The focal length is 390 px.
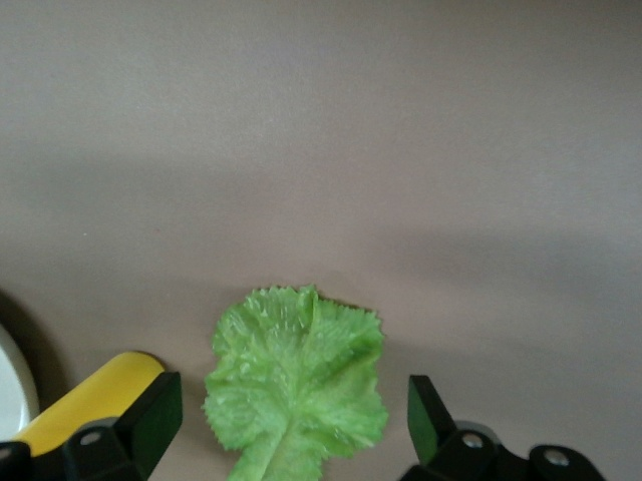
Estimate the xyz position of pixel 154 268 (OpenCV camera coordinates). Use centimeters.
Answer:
(-11.1, 1.7, 25.5)

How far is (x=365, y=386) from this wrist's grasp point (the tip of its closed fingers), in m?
0.083

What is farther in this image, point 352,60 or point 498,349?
point 498,349

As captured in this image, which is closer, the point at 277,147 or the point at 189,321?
the point at 277,147

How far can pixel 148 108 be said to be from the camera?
23.8cm

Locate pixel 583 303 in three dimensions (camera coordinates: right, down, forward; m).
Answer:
(0.156, 0.037, 0.231)

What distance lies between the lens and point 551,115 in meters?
0.215

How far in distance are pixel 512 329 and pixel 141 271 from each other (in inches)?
9.45

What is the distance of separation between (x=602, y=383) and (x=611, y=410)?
0.063ft

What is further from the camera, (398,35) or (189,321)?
(189,321)

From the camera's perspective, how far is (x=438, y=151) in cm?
22.4

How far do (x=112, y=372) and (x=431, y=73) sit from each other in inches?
10.26

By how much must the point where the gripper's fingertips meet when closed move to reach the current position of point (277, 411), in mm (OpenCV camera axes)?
(-18, 47, 80)

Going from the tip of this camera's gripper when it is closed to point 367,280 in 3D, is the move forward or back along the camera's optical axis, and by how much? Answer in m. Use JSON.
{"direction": "forward", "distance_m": 0.078}

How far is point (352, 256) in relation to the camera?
24.0 centimetres

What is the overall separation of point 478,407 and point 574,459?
0.555 feet

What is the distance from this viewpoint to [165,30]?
229mm

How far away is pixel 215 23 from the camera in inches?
8.86

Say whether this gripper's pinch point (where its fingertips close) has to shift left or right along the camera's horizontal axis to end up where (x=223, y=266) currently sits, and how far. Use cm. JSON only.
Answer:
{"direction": "left", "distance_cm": 5.4}

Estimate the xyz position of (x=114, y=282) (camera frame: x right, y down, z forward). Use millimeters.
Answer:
(-141, 27, 260)

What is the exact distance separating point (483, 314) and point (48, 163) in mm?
294

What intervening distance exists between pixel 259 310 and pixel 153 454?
122mm

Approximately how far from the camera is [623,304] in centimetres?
22.9

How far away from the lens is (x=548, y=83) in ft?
0.697

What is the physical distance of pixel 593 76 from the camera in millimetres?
210
